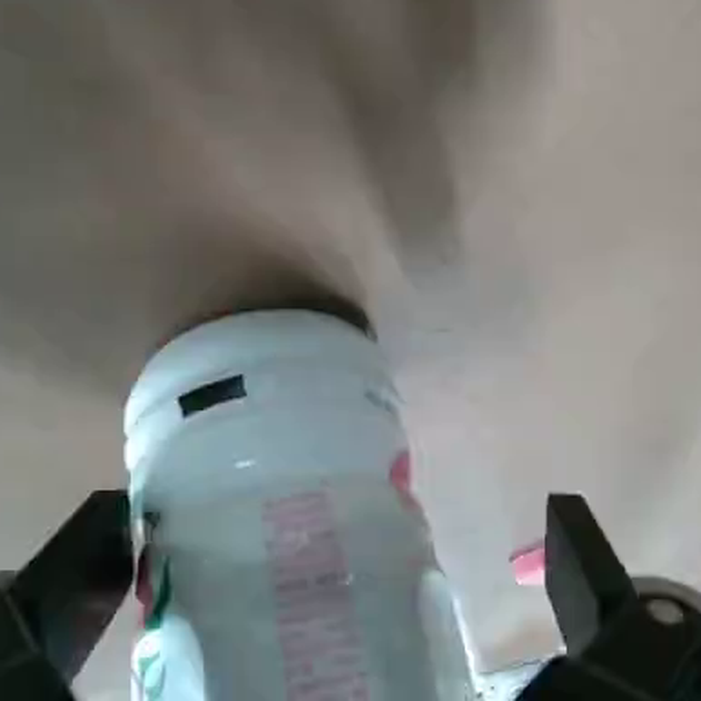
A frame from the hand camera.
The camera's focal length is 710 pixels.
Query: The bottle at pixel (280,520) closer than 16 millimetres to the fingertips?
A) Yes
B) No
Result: B
